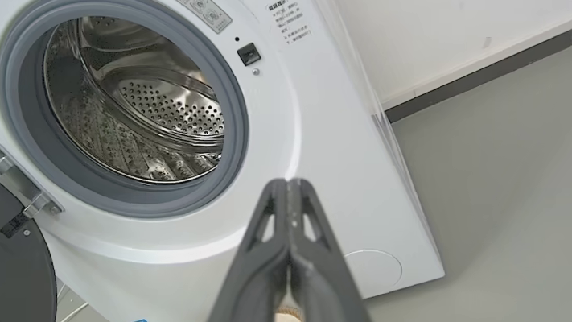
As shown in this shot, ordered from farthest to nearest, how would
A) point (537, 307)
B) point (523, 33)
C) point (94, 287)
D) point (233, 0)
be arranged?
point (523, 33)
point (94, 287)
point (537, 307)
point (233, 0)

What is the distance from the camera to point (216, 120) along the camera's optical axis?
0.940 metres

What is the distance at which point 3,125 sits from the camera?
557 millimetres

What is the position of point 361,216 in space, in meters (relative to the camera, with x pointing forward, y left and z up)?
(0.576, -0.108, -0.080)

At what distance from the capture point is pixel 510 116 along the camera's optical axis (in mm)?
914

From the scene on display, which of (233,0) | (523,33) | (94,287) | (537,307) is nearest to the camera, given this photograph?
(233,0)

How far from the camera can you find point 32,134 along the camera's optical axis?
1.858 ft

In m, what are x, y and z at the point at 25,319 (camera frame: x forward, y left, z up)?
(0.563, 0.380, -0.230)

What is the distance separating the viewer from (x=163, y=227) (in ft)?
2.080

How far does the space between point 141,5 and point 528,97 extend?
87.3 cm

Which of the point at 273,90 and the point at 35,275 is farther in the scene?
the point at 35,275

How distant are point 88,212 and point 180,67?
1.274 ft

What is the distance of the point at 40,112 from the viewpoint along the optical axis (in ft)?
1.915

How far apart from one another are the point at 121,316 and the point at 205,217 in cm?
31.0

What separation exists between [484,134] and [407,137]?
195 millimetres

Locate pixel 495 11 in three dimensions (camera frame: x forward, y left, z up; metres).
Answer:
(0.970, -0.508, 0.363)

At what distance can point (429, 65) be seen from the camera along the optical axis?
1051 millimetres

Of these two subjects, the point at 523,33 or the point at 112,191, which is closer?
the point at 112,191

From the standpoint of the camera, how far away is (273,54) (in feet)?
1.541

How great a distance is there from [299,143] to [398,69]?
2.142 ft

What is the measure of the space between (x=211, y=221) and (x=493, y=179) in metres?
0.557

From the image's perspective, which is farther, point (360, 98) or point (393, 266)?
point (393, 266)

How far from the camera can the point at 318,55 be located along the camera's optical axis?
449 millimetres
